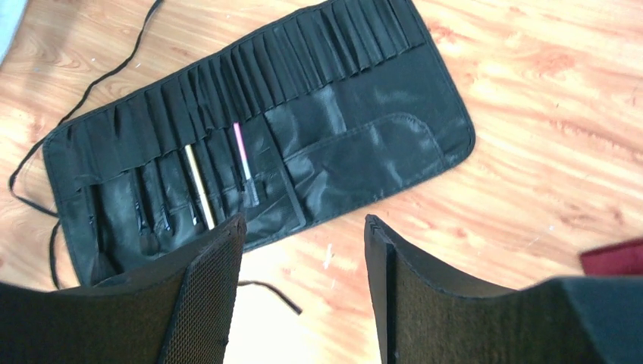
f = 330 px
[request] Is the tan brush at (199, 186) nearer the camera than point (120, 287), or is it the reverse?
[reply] point (120, 287)
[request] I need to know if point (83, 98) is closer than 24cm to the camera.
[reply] no
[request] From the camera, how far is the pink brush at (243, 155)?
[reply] roughly 35.9cm
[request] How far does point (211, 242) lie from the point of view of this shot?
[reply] roughly 10.5cm
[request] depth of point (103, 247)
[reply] roughly 38.1cm
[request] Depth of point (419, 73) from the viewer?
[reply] roughly 33.9cm
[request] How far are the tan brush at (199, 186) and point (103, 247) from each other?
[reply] roughly 14.1cm
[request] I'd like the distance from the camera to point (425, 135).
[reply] roughly 33.3cm
